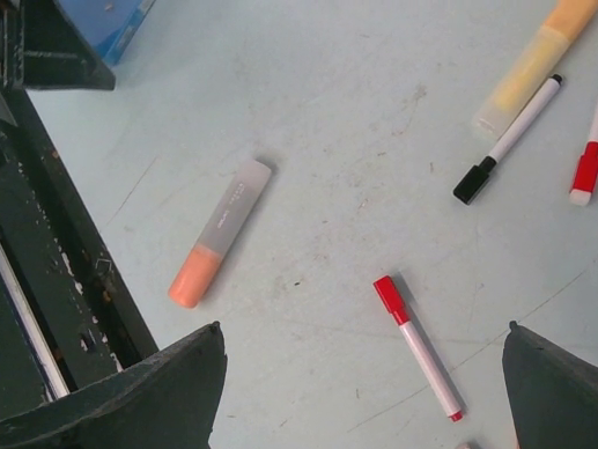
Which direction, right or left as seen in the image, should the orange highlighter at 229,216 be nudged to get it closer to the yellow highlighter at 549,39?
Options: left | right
right
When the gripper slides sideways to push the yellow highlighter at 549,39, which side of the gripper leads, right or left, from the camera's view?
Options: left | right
right
